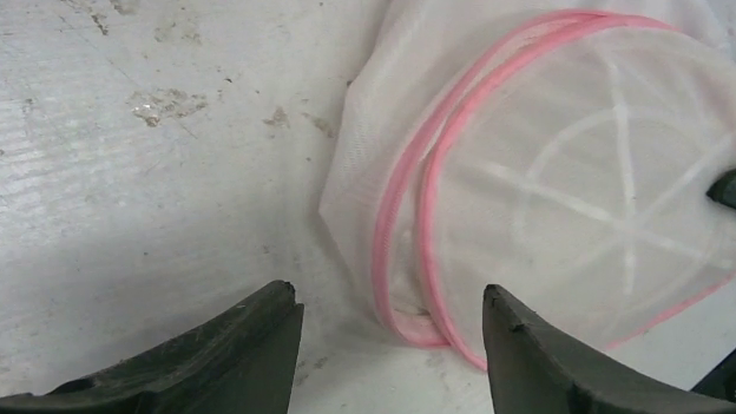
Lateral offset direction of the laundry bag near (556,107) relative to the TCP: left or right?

right

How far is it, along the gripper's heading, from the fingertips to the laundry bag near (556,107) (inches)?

2.8

